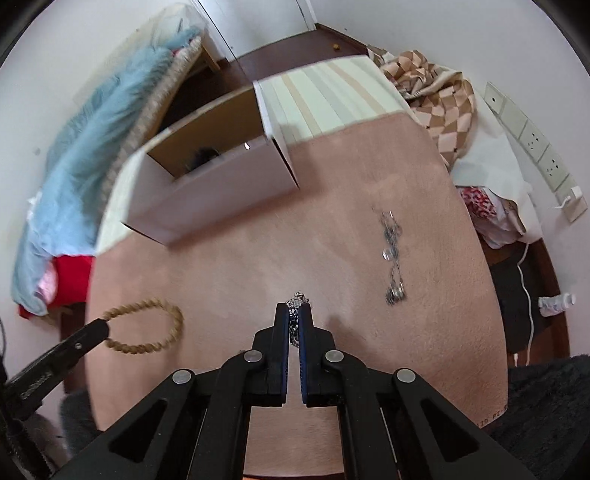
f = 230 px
Determine whether the surface at (127,261) is positioned farther from the camera than the surface at (370,282). Reply YES or NO.
YES
Measure the surface at (240,339) to the surface at (184,113), straight line. Measure in cm. Number only.
183.4
Which is nearer to the camera, would you say: the surface at (421,161) or the surface at (394,299)?
surface at (394,299)
What is the direct line distance between the surface at (166,72) and the surface at (370,282)? Measure in cm. Number only.
130.0
Determine whether the surface at (240,339) is positioned at a distance of less than 40 cm from the camera. Reply YES or NO.
YES
Find the distance between the surface at (166,72) and the camera. Measure in cm. Number only.
80.2
